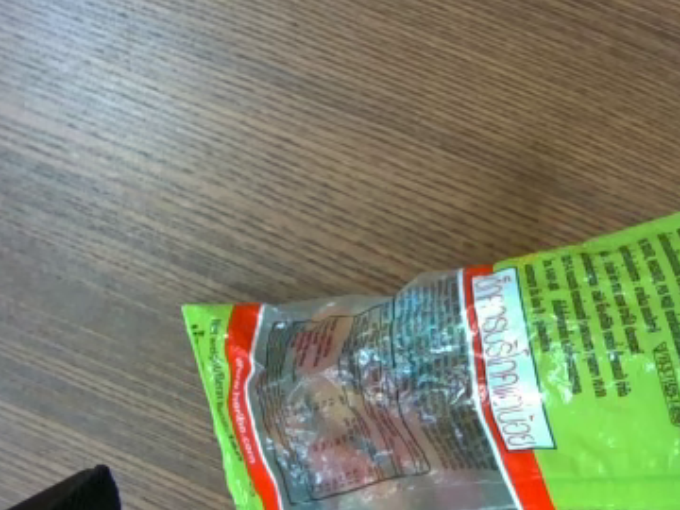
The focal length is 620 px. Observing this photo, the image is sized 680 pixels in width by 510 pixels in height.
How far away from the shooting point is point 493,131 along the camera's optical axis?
0.199m

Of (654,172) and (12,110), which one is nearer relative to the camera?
(654,172)

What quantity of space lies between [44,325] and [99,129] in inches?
2.70

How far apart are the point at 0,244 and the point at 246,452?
0.376ft

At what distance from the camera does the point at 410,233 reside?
0.201 meters

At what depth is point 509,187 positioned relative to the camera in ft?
0.646

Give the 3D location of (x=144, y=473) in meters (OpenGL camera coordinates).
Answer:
(-0.064, -0.073, -0.209)

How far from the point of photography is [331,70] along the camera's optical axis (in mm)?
208

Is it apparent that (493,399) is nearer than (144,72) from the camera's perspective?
Yes

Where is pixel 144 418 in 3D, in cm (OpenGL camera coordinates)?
(-6.4, -5.4, -21.0)

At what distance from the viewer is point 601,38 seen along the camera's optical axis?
0.641ft

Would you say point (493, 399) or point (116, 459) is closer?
point (493, 399)

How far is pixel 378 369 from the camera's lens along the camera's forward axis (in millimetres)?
158

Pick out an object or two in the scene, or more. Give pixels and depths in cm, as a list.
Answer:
- green snack packet (512, 433): 14.1 cm

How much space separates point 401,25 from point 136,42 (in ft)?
0.293

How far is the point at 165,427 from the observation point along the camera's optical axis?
0.209 meters

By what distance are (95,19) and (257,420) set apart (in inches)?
5.78

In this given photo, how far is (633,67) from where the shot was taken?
193mm
